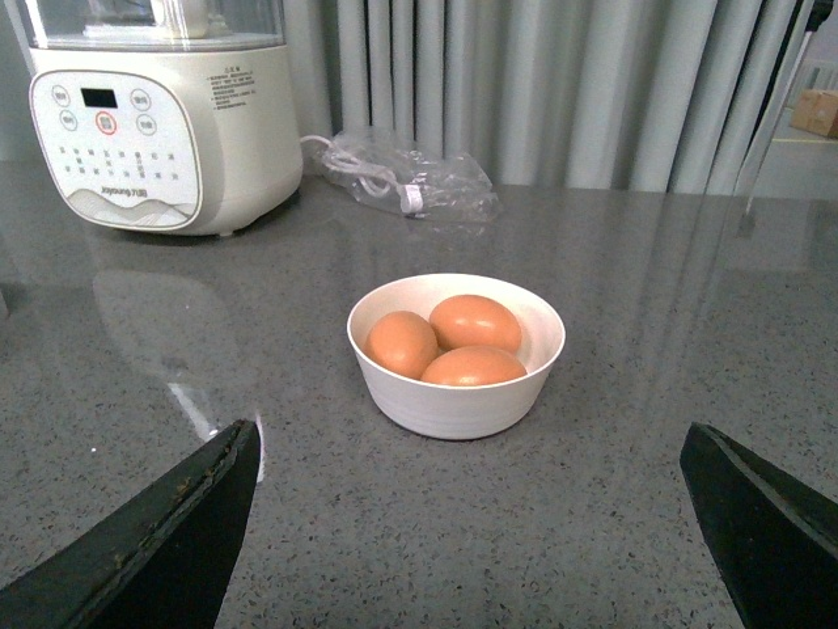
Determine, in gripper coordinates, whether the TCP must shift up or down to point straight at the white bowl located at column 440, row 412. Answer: down
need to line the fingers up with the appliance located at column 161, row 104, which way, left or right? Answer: left
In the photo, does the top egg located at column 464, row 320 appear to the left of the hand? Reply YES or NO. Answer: NO
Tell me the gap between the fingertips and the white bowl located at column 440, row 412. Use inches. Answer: 6.0 in
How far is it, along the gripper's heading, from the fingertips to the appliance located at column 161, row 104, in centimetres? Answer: 36.1 cm
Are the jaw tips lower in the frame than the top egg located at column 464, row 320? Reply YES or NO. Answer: YES
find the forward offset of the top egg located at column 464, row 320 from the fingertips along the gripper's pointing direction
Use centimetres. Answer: 18.8 cm
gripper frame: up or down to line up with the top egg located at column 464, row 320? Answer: down
